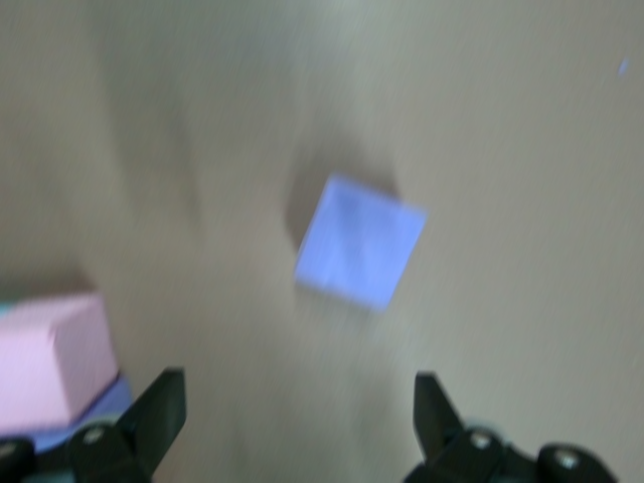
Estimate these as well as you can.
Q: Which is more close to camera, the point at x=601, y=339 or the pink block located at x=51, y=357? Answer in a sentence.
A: The pink block located at x=51, y=357 is closer.
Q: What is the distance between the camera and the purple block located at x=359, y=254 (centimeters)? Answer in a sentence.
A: That's 22.3 centimeters.
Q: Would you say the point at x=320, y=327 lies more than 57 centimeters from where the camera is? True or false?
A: False
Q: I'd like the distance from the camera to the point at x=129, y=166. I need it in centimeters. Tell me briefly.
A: Maybe 26.6 centimeters.
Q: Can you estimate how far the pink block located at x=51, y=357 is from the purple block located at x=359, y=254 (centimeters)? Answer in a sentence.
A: The distance is about 19.3 centimeters.
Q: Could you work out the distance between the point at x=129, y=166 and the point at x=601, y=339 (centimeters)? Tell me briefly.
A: Around 37.2 centimeters, point to point.
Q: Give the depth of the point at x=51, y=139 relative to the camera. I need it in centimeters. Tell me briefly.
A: Roughly 26.1 centimeters.
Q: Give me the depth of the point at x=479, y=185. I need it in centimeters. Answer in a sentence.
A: I'd say 27.6 centimeters.
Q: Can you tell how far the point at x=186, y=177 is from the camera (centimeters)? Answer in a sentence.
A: I'd say 26.9 centimeters.
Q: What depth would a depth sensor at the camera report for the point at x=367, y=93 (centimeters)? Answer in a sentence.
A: It's about 26.2 centimeters away.
